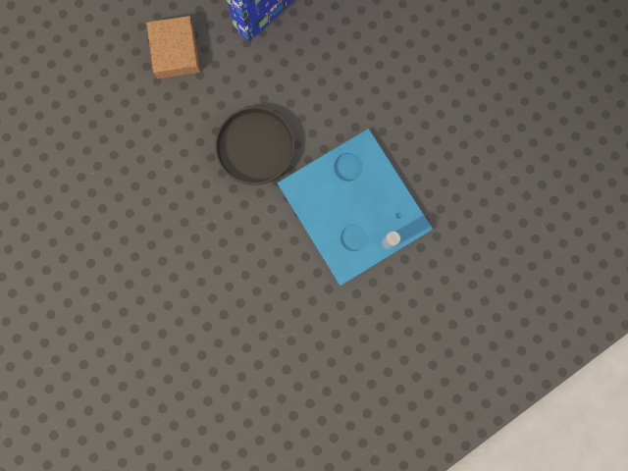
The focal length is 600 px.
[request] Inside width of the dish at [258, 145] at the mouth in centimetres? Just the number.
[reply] 11
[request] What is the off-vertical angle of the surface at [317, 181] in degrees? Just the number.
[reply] 90
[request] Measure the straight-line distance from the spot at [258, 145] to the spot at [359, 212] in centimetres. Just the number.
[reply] 17
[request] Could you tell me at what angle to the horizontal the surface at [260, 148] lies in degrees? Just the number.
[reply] 0
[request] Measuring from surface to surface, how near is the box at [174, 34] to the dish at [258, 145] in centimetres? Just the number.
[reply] 8
